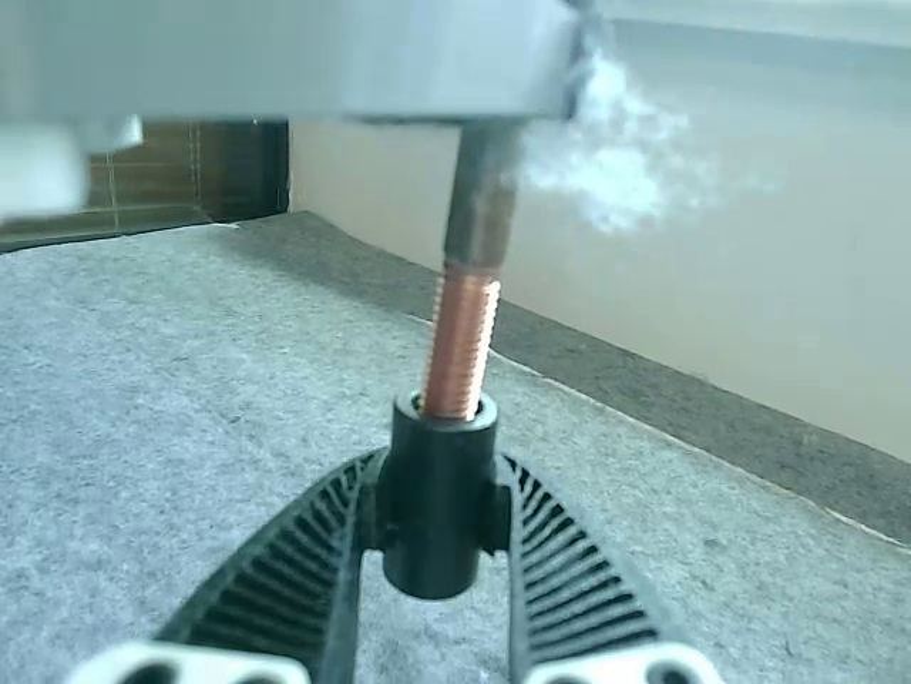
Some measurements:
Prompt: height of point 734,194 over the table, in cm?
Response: approximately 13.8cm

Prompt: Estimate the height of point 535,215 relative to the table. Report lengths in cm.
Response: approximately 8.3cm

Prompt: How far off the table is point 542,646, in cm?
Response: approximately 15.5cm

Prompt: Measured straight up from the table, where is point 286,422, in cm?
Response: approximately 0.0cm

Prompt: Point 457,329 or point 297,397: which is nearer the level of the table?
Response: point 297,397

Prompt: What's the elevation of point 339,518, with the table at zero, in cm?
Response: approximately 14.9cm

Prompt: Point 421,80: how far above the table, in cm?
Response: approximately 21.6cm

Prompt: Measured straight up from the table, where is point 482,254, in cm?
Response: approximately 19.0cm

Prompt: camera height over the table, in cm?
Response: approximately 22.2cm

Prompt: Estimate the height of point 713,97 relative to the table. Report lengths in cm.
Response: approximately 19.7cm

